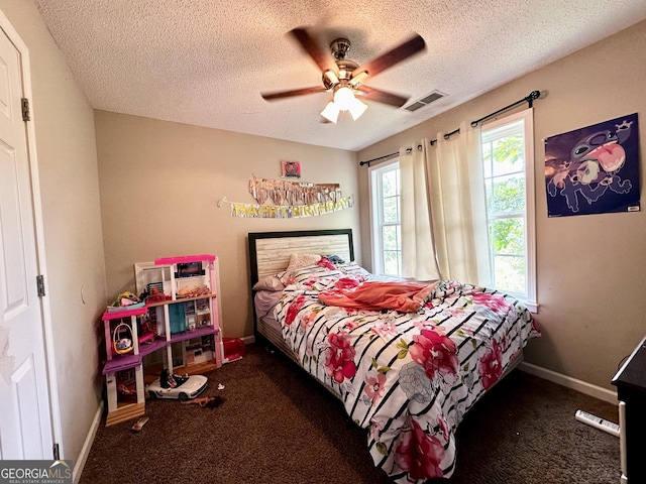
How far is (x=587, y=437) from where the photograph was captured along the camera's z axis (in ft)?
5.20

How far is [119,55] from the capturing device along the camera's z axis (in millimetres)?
1810

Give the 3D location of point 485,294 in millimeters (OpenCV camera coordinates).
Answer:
(1319, 431, 2137)

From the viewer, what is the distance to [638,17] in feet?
5.43

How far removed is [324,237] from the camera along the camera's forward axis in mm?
3691

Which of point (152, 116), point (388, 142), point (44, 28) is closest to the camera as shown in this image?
point (44, 28)

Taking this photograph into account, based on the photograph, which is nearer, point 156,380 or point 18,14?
point 18,14

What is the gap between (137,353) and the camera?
6.89ft

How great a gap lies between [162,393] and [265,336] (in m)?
1.08

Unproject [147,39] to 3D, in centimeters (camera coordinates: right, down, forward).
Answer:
(-112, -129, 168)

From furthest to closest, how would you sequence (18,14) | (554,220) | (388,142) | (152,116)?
(388,142), (152,116), (554,220), (18,14)

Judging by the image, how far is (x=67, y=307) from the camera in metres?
1.53

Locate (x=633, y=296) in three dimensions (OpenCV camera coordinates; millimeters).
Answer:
(2115, 375, 1788)

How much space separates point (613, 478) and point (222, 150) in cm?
389

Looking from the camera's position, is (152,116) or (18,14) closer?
(18,14)

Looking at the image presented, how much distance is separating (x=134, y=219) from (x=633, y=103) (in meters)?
4.10

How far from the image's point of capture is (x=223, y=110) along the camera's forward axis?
262cm

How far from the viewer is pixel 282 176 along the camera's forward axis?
3461 mm

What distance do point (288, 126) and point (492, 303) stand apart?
2.68 metres

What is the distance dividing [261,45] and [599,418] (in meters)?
3.29

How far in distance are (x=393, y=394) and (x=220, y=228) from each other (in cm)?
254

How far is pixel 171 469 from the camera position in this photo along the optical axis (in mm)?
1478

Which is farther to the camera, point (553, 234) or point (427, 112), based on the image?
point (427, 112)
